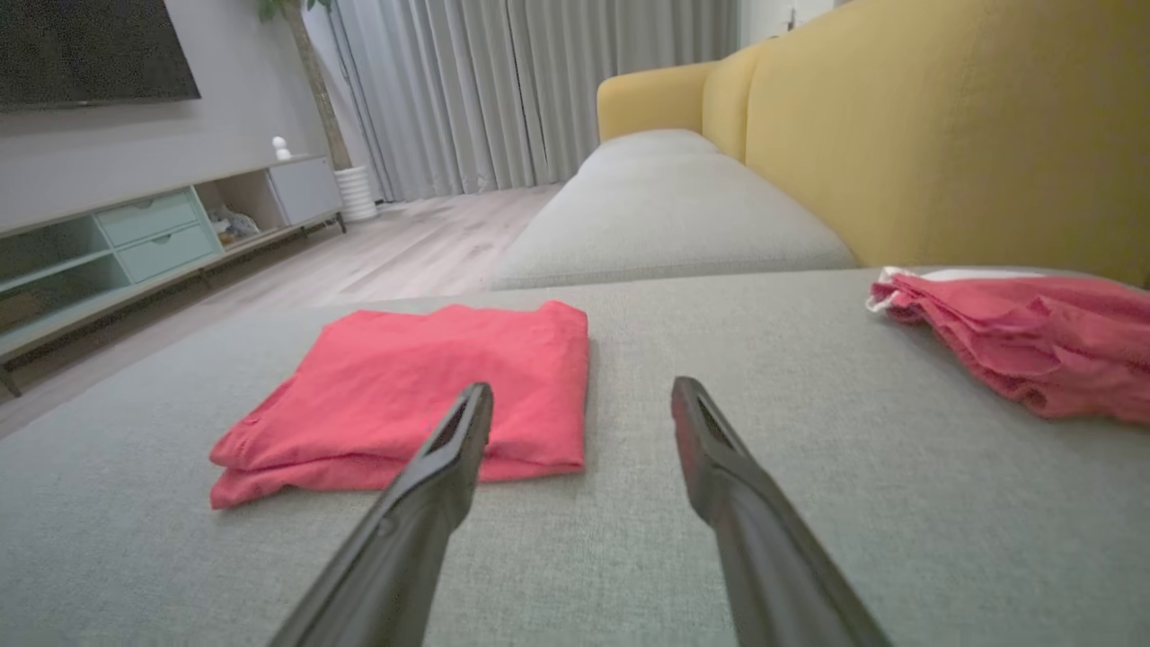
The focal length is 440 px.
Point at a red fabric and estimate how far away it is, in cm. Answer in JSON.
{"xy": [1048, 333], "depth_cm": 20.6}
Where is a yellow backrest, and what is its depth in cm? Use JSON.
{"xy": [948, 113], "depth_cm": 46.5}
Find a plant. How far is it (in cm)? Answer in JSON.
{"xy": [309, 61], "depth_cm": 277.6}
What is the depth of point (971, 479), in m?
0.20
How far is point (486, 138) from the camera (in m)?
3.52
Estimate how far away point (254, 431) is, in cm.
25.6
